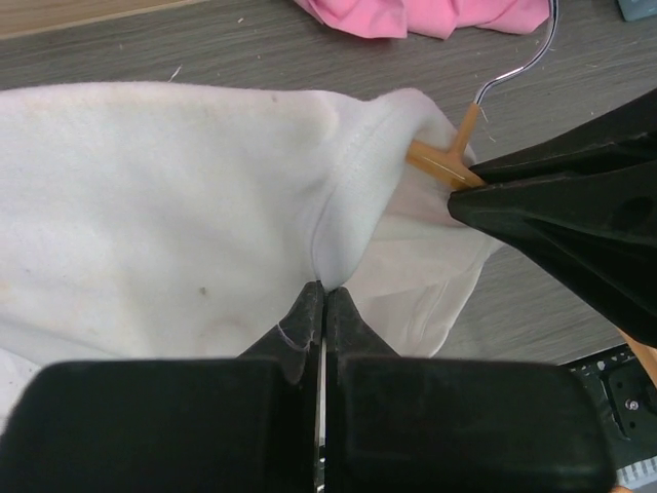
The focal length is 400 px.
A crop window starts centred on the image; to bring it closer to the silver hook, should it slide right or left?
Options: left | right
right
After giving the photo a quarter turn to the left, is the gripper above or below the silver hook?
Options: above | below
below
